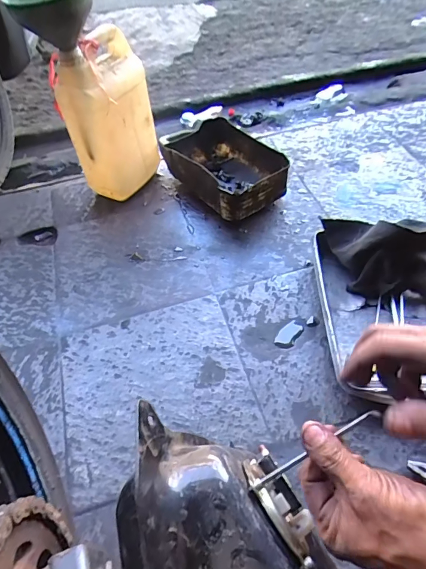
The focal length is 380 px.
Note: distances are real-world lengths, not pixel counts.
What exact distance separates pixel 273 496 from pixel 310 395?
31.7cm

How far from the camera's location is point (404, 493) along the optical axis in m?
0.255

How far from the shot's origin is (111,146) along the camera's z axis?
817mm

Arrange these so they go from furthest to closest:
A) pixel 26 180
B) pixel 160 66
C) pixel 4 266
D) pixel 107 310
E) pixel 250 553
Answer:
pixel 160 66 → pixel 26 180 → pixel 4 266 → pixel 107 310 → pixel 250 553

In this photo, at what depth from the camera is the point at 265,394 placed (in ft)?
1.990

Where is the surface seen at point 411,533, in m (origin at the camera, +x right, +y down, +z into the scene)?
(0.125, 0.157, 0.242)

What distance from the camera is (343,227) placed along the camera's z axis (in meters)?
0.710

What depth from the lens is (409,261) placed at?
2.132 ft

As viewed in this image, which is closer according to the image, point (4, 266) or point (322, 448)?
point (322, 448)

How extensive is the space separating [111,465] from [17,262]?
1.608 ft

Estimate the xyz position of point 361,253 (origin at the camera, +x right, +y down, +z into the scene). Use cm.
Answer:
(25.7, -5.4, 66.6)

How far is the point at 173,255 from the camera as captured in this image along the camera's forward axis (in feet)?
2.636

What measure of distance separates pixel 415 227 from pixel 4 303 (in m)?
0.767

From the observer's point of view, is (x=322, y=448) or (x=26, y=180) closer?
(x=322, y=448)

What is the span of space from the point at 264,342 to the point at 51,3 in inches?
25.14

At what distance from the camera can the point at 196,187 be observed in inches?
34.18

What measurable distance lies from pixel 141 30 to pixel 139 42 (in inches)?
6.36

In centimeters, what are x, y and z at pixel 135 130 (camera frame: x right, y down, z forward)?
(-17.1, -34.1, 84.7)

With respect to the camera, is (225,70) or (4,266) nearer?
(4,266)

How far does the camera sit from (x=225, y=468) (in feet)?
0.972

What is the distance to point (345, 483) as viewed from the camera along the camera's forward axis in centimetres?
26.8

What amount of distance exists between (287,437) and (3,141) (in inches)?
41.03

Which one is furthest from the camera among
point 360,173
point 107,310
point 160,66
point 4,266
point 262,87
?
point 160,66
